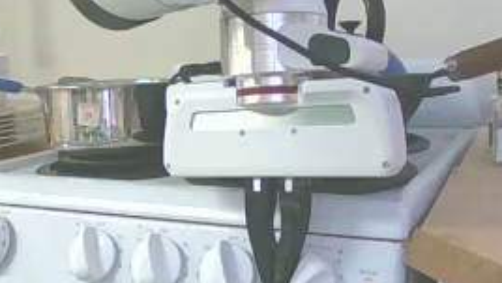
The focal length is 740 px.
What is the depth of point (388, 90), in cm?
54.4
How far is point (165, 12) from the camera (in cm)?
55.3
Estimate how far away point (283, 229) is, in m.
0.581
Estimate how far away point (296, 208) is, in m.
0.575
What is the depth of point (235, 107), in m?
0.599
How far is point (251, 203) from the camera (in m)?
0.596
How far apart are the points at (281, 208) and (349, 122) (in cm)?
8.9
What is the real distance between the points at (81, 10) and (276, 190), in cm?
21.0
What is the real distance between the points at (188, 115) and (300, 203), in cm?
11.9
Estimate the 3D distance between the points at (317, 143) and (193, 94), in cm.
11.6
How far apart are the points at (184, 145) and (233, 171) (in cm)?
5.0
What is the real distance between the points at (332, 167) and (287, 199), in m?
0.048
